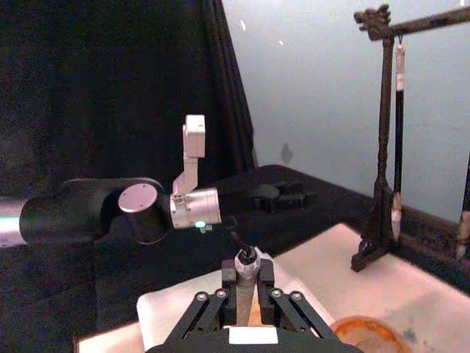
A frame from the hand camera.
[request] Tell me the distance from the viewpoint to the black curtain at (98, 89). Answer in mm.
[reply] 818
